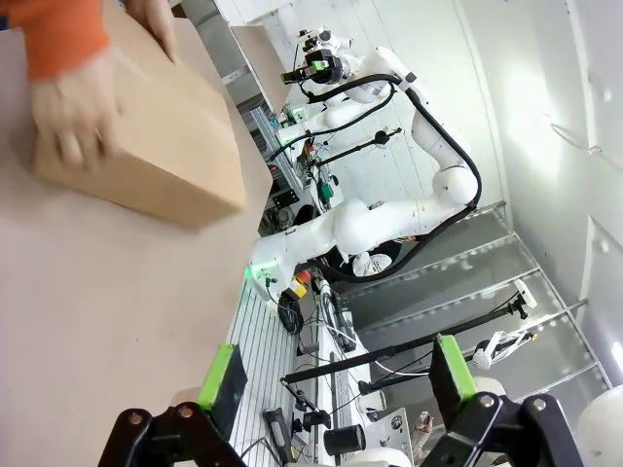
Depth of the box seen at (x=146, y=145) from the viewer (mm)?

371mm or so.

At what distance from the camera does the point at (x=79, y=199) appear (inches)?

14.2in, roughly.

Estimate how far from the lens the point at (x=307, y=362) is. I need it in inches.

Depth: 44.7in.

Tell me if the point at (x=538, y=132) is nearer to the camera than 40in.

no

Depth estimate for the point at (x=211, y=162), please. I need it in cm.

Looks like 51.9cm.

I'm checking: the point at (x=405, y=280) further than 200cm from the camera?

yes

